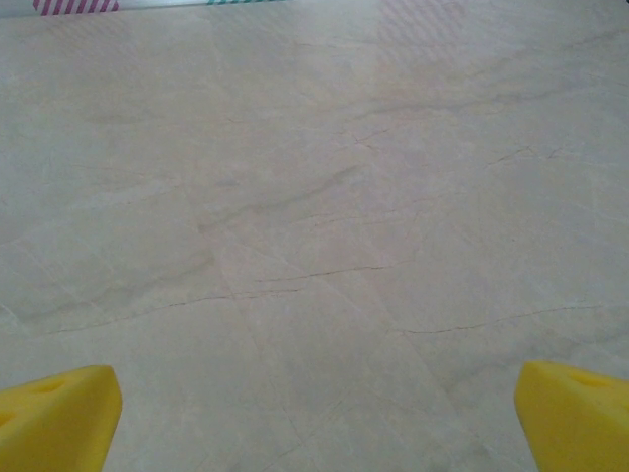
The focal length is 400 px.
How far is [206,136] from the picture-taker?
25.6cm

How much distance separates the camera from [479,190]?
0.213 m

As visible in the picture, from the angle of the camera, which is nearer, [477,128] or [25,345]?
[25,345]

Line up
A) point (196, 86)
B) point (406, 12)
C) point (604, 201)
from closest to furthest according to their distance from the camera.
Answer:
point (604, 201), point (196, 86), point (406, 12)

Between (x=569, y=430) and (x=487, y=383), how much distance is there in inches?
3.10

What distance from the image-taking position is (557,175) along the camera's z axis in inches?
8.51

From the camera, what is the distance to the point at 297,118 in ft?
0.862

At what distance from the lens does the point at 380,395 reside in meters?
0.150

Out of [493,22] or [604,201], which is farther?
[493,22]

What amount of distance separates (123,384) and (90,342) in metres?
0.028

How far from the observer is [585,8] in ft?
1.100

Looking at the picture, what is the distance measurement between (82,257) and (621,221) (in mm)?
271

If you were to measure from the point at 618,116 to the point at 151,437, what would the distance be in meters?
0.307

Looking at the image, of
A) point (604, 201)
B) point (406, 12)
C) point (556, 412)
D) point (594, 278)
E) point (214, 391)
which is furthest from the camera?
point (406, 12)

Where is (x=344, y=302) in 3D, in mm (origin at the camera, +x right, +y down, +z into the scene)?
(13, 29, 176)

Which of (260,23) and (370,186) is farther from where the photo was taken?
(260,23)

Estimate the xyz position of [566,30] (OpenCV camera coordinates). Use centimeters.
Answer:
(20.1, -16.4, 31.5)

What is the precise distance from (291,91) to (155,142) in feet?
0.332

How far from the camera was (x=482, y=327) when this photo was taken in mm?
165

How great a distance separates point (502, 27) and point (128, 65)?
0.310 meters

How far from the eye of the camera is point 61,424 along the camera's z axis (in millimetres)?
74

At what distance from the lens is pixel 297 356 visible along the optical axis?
162 mm

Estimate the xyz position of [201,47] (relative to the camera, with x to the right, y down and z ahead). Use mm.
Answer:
(-96, -160, 332)
